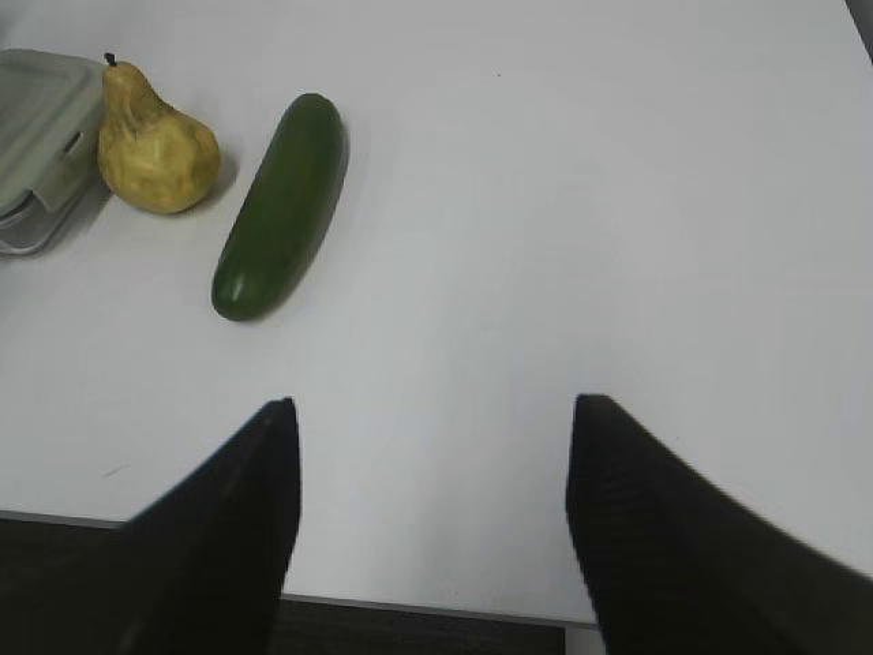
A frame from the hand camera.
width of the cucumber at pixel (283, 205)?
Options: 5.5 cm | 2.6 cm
5.5 cm
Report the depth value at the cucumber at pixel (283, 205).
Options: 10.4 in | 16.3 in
16.3 in
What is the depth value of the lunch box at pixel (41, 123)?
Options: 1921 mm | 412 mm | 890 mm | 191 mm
412 mm
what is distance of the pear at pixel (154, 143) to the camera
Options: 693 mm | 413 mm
413 mm
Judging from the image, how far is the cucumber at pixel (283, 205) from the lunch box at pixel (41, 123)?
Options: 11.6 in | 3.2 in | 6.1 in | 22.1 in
6.1 in
